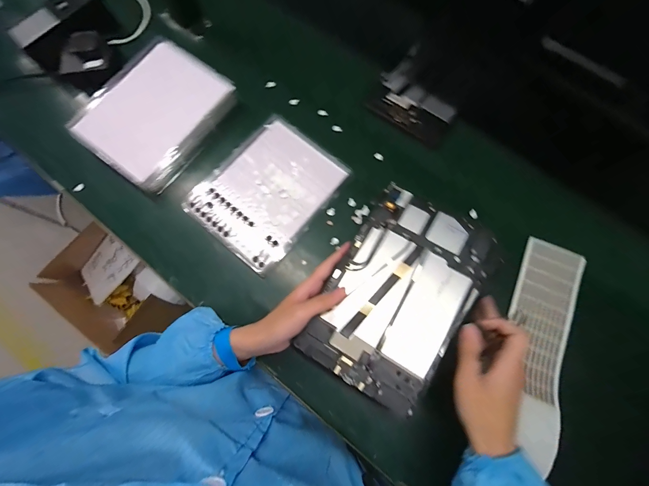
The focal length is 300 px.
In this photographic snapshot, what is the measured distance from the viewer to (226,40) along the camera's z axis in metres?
0.526

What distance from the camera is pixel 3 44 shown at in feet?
1.750

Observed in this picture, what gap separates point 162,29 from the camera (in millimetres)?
523

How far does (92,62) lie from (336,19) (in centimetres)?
47.5

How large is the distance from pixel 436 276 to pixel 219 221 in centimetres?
31.3

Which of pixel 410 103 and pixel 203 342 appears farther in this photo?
pixel 410 103

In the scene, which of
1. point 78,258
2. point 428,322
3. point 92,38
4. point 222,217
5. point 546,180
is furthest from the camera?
point 78,258

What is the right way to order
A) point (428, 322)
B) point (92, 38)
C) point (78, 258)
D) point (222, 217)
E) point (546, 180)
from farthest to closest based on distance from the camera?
point (78, 258) > point (546, 180) > point (92, 38) > point (222, 217) > point (428, 322)

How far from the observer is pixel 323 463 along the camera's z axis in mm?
289

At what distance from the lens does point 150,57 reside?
1.603 feet

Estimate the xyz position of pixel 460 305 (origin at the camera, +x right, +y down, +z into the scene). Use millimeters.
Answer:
(161, 73, 351)

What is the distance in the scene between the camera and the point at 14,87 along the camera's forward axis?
520mm

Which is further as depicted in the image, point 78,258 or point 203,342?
point 78,258

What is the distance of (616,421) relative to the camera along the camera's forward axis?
40.9 cm

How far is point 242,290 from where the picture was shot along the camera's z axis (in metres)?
0.440

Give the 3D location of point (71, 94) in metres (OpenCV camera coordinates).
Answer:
(-0.447, -0.263, 0.527)

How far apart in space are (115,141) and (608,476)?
934 mm

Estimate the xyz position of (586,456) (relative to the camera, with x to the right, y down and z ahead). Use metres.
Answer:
(0.363, 0.295, 0.412)

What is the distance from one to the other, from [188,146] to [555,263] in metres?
0.577

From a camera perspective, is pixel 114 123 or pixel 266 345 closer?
pixel 266 345

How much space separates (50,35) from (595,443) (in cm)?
103.5

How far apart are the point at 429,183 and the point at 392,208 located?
29.9 centimetres

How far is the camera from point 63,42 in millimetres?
498
